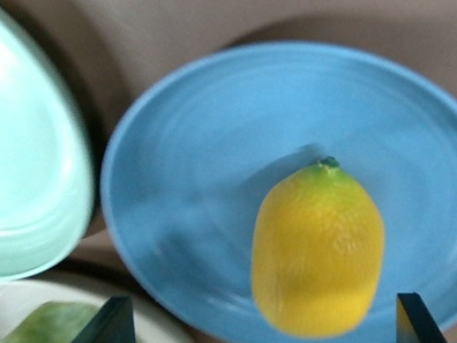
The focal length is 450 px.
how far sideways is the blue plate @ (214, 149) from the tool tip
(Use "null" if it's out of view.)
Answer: 1.3 in to the left
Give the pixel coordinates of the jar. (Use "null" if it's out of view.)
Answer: null
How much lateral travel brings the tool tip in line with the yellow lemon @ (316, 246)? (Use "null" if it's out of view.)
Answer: 0.8 in to the right
